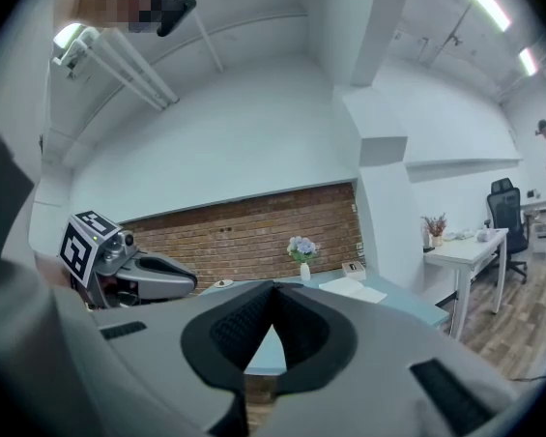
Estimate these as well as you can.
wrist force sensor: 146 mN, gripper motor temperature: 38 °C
What distance separates the spot at x=354, y=270 from the camera? 80.8 cm
Give me the range from the camera to the spot at pixel x=311, y=259. 108.7 cm
what is distance of the spot at pixel x=220, y=215 to the camera 120.1 cm
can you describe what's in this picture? a fisheye view from a gripper in a bright white room, with a light blue table holding a vase of flowers in front of a brick wall section, and a white table and an office chair off to the right.
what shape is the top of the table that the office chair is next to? it's rectangular.
How far from the spot at x=354, y=270 is the spot at pixel x=146, y=137? 239.6 cm
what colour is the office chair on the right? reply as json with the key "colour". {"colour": "black"}
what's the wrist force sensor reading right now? the wrist force sensor reads 146 mN.
